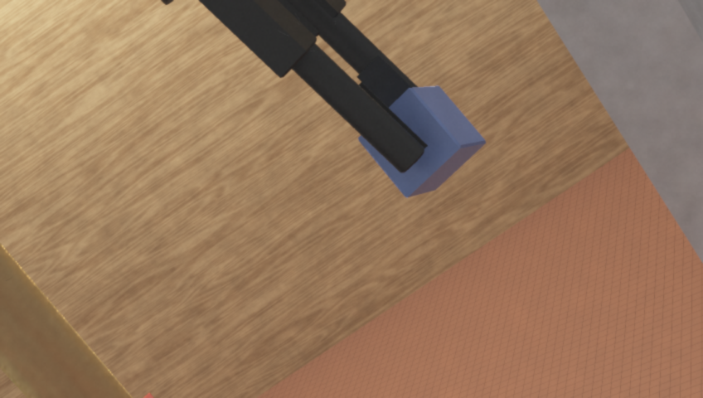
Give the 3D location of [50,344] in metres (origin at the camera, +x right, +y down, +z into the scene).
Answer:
(-0.246, 0.119, 1.110)

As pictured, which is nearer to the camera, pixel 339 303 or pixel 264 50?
pixel 264 50

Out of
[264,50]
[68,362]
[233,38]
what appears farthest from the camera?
[233,38]

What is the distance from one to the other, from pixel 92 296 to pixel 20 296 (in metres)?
2.587

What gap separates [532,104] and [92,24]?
1.165 meters

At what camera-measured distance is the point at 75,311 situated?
11.956 feet

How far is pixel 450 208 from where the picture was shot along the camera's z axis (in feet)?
12.038

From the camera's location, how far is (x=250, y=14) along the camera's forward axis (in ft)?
1.919

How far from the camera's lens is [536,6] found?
11.541ft

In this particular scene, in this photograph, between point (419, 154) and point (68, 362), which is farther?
point (68, 362)

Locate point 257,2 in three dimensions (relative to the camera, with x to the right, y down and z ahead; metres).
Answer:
(-0.041, -0.085, 0.584)

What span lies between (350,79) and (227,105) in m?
2.930

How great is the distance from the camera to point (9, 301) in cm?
108.4

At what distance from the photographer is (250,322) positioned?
3710 mm

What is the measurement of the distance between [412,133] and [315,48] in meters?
0.059

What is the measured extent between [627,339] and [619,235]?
0.457 metres

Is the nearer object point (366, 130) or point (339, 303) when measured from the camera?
point (366, 130)

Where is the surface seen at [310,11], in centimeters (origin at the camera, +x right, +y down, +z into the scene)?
(-2.0, -9.1, 65.5)

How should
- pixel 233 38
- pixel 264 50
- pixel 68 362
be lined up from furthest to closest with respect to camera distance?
pixel 233 38, pixel 68 362, pixel 264 50

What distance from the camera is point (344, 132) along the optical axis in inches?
140.48

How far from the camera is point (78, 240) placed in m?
3.582

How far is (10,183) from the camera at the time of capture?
138.30 inches

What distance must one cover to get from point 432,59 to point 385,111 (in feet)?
9.669
